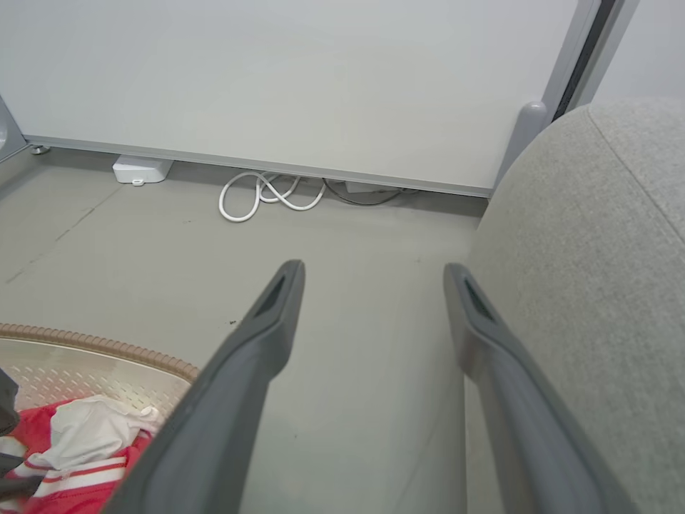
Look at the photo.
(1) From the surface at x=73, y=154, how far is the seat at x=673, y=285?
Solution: 103.3 cm
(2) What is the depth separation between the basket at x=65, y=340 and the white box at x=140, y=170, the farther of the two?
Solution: 42.3 cm
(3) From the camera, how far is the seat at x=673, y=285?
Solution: 12.6 cm
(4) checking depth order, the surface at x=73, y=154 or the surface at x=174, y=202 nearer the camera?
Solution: The surface at x=174, y=202
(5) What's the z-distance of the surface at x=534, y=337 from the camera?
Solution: 19.3 cm
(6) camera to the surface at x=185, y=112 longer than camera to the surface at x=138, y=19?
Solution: Yes
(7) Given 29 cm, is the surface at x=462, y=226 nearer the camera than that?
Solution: No
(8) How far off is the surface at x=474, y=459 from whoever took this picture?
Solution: 25.4 cm
